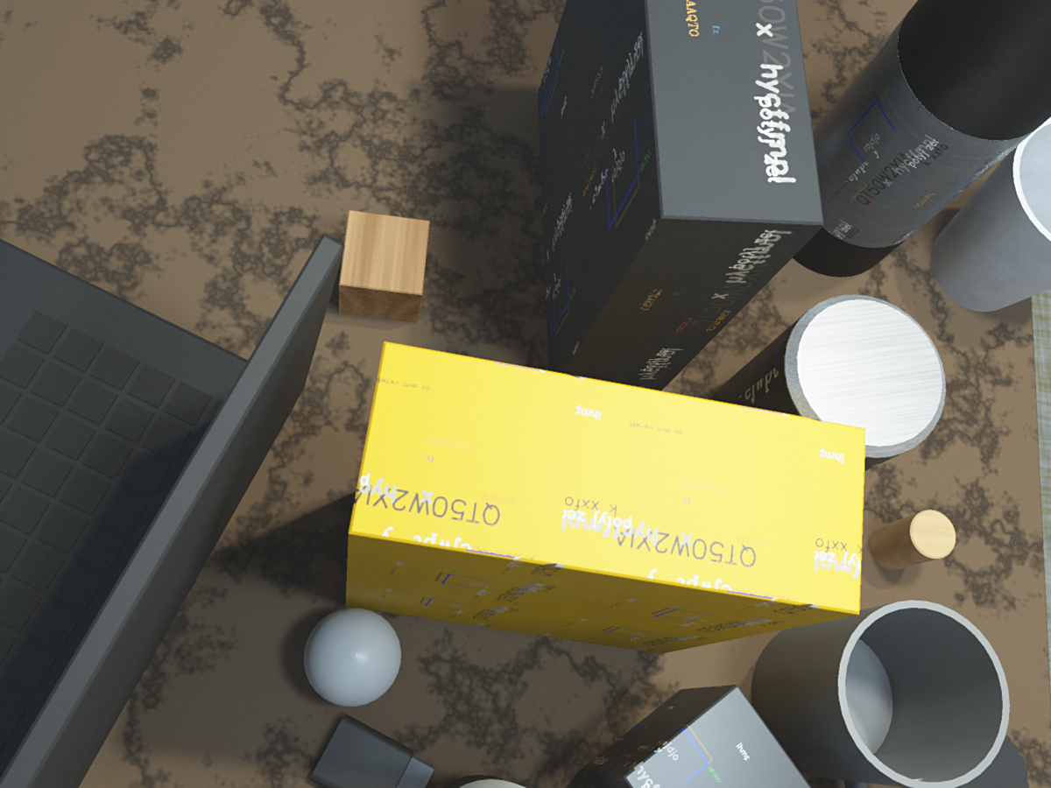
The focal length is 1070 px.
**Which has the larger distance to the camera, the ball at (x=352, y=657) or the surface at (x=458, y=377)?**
The ball at (x=352, y=657)

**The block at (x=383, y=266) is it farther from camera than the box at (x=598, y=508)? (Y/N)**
Y

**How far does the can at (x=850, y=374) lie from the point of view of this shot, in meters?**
0.458 m

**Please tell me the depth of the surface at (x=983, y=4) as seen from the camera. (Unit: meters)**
0.412 m

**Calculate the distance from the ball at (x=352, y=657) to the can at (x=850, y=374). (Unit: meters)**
0.245 m

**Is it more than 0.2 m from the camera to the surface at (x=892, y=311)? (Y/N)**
Y

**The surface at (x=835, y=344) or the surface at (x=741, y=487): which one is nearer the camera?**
The surface at (x=741, y=487)

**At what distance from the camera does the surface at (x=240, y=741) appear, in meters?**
0.479 m

